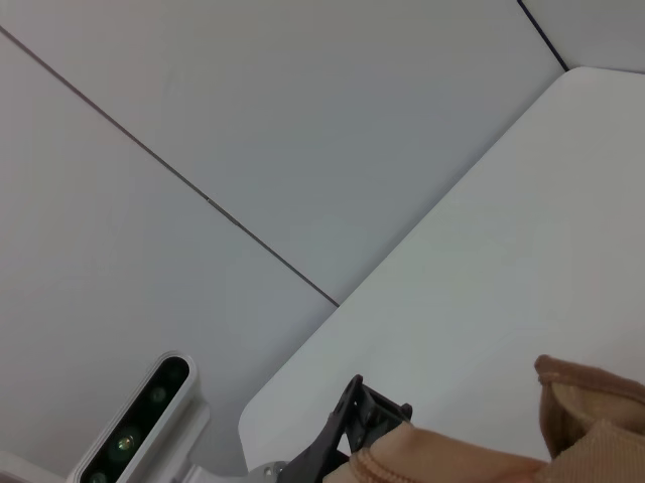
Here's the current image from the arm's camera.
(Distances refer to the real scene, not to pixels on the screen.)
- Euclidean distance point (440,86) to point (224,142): 25.5 cm.
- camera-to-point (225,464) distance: 81.7 cm.
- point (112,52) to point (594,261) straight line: 48.1 cm.
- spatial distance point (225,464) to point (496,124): 56.0 cm.
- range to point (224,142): 65.6 cm.
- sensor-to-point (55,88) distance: 59.2 cm.
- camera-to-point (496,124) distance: 74.0 cm.
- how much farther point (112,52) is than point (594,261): 8.1 cm.
